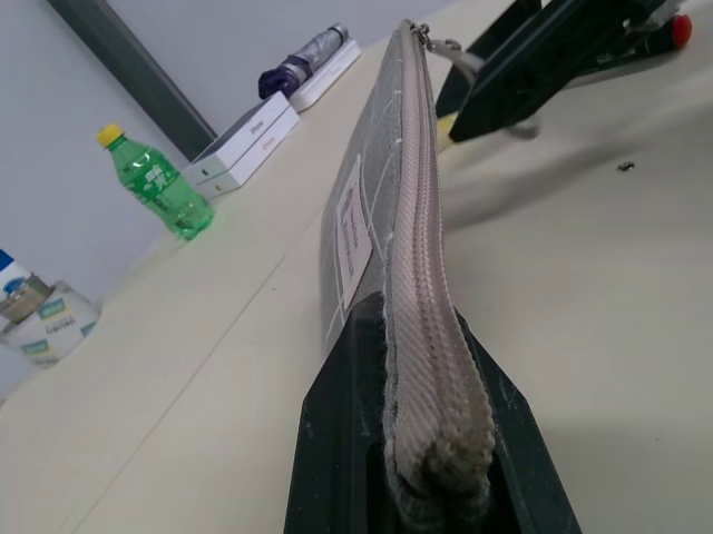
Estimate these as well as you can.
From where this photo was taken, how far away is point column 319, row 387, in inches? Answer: Looks like 3 in.
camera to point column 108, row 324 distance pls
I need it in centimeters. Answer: 49 cm from the camera.
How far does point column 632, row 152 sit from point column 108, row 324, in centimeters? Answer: Just about 51 cm.
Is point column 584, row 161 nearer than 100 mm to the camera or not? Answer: No.
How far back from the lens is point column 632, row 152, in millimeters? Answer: The camera is 206 mm from point column 632, row 152.
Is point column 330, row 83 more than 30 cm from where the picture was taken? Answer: Yes.
